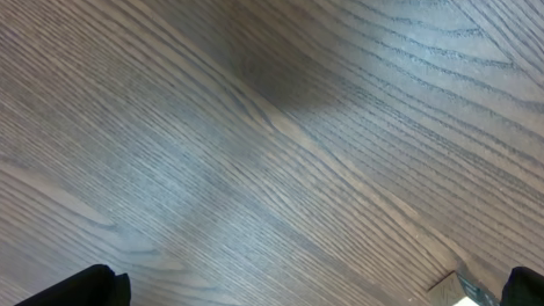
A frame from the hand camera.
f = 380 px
Which is the closer of the two, pixel (480, 36) or pixel (419, 224)?

Pixel (480, 36), I think.

At what distance from the camera does pixel (320, 30) appear? Round it.

Approximately 9 inches.

I'd like the distance from the camera to pixel (345, 126). Round it.

I'd say 10 inches.

Distance, pixel (320, 30) to pixel (530, 299)? Round it.

8 inches or so.

how far is pixel (421, 298) from pixel (480, 36) in real life
Round it.

Estimated: 8 inches.

Which is more close to camera, pixel (535, 192) or pixel (421, 298)?

That would be pixel (535, 192).

